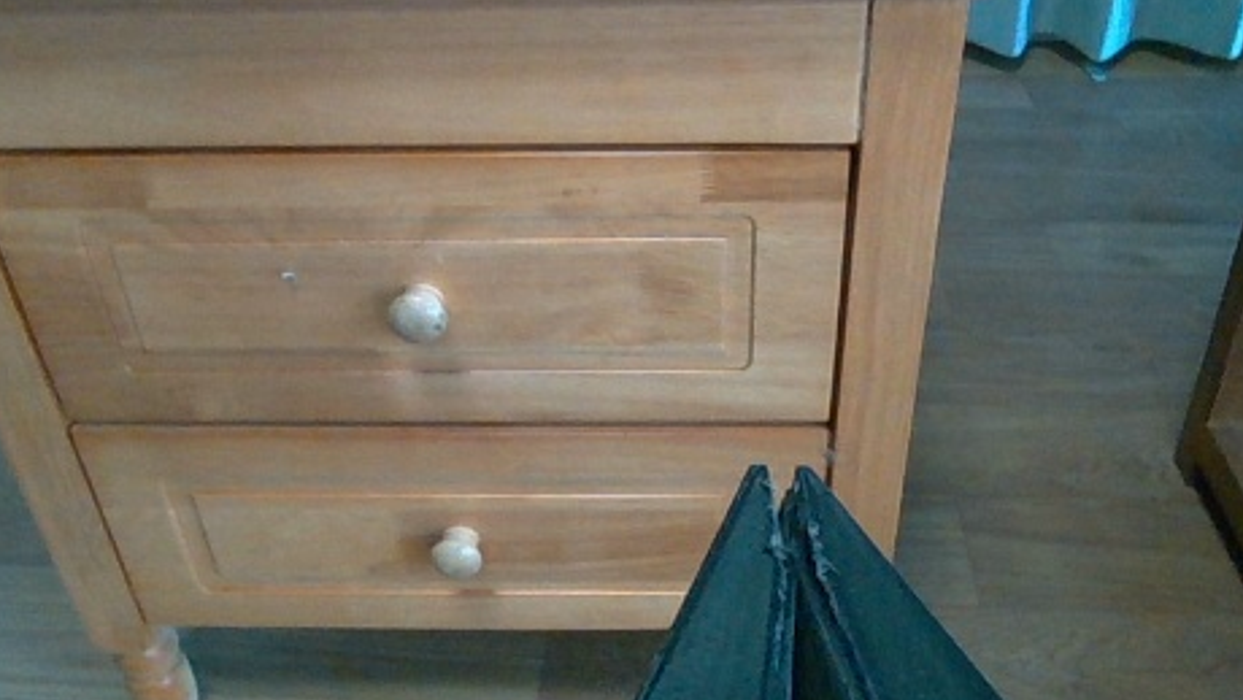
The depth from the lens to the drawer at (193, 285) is 48 cm.
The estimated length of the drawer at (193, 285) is 37 cm.
